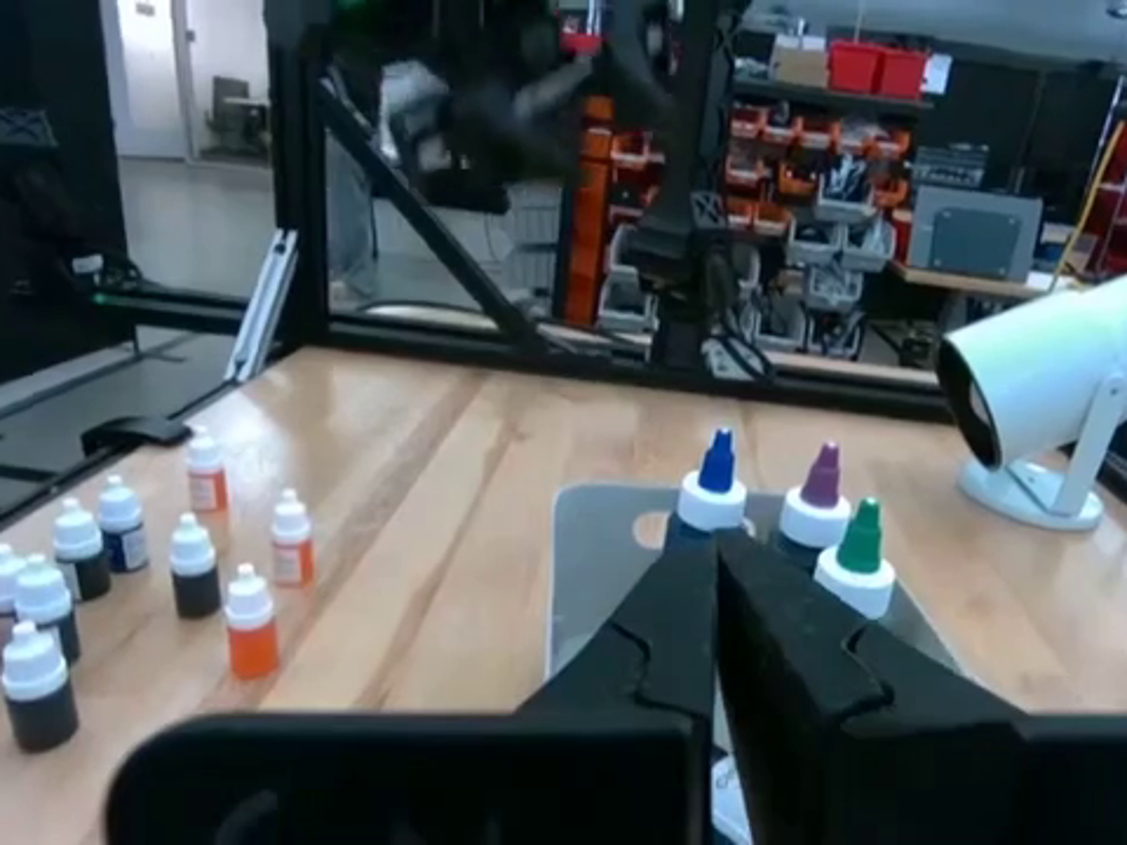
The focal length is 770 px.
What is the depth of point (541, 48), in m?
0.413
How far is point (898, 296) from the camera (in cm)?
233.8
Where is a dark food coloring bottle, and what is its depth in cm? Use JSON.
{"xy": [36, 677], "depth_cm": 26.6}
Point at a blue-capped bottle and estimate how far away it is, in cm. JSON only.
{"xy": [714, 496], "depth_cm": 31.1}
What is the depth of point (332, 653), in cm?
34.1
